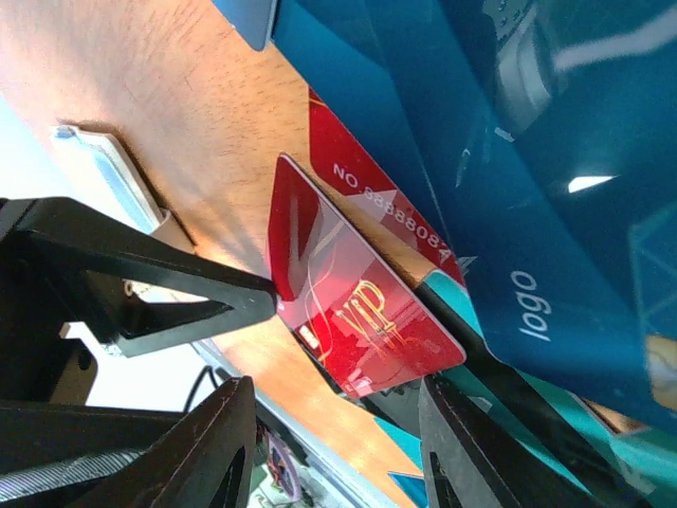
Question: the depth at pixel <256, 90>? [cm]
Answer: 7.6cm

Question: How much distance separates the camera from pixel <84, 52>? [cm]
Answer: 14.1cm

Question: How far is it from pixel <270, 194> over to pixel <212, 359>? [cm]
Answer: 56.4cm

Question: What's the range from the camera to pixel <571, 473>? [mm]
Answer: 76mm

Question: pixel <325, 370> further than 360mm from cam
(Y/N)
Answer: N

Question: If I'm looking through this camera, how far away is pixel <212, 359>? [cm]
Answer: 61.1cm

